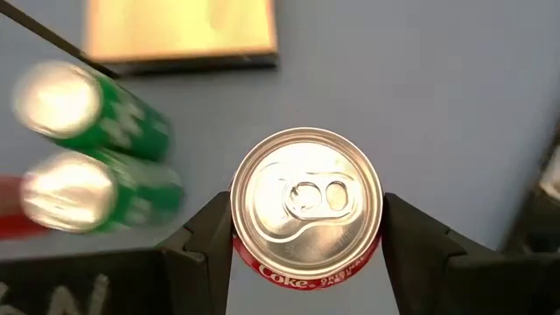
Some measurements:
Prompt: Moving the red Coca-Cola can at (306,191) and the green can at (98,191) only sideways so that one eclipses the other as seen from the camera, which does the eclipsing, the green can at (98,191) or the red Coca-Cola can at (306,191)?
Response: the red Coca-Cola can

Prompt: If a crop box centered on the green can at (98,191) were slid until it was centered on the red Coca-Cola can at (306,191), would it slide right or left?
Response: right

Prompt: Once the photo is flipped top to bottom, which side of the frame holds the green can at (98,191), left or right?
Response: left

Prompt: If the green can at (98,191) and the red Coca-Cola can at (306,191) were towed in a line straight toward the camera, would the green can at (98,191) be in front?
Response: no

